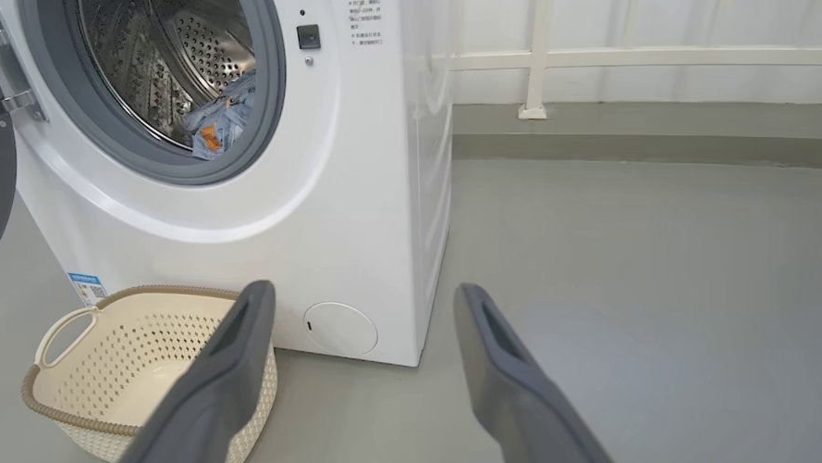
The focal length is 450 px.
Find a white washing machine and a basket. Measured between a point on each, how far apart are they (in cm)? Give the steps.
White washing machine: pixel (102, 0), depth: about 59.8 cm
Basket: pixel (97, 389), depth: about 62.4 cm
Offset in the image plane: about 52.9 cm
Depth offset = 62.4 - 59.8 = 2.6 cm
Distance = sqrt(offset in the image plane^2 + depth offset^2) = sqrt(52.9^2 + 2.6^2) = 53.0 cm
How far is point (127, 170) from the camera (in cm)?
58.9
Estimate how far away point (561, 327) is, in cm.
67.0
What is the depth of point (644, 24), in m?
1.053
